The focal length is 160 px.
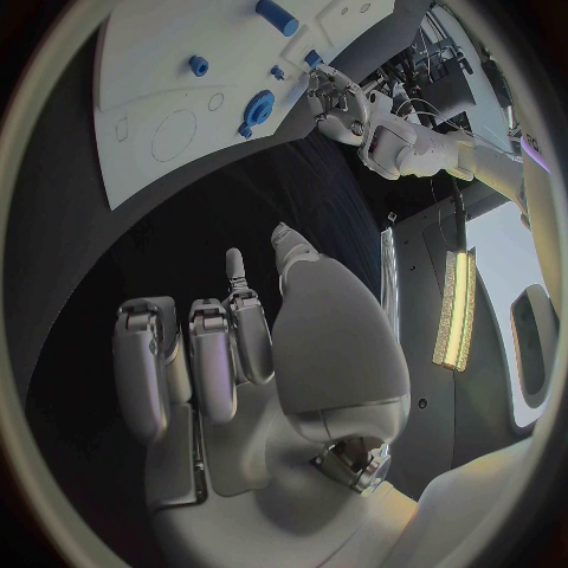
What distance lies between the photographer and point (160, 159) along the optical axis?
0.142 meters

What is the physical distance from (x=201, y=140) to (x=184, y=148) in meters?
0.030

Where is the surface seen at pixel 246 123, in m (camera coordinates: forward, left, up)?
(0.215, 0.056, 0.218)

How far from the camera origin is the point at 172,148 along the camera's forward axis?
146 millimetres

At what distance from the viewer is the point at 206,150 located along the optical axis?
210 mm

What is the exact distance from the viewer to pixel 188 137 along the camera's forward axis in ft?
0.510

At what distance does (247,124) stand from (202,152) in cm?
8.4

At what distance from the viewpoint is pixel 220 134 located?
0.663 feet

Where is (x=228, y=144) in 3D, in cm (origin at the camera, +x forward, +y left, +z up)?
(24.4, 9.4, 20.6)

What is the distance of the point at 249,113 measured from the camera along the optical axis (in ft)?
0.640

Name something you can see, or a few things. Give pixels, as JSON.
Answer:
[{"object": "board", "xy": [165, 72]}]

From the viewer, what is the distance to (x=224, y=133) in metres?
0.206

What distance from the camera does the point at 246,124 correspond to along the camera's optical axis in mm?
219
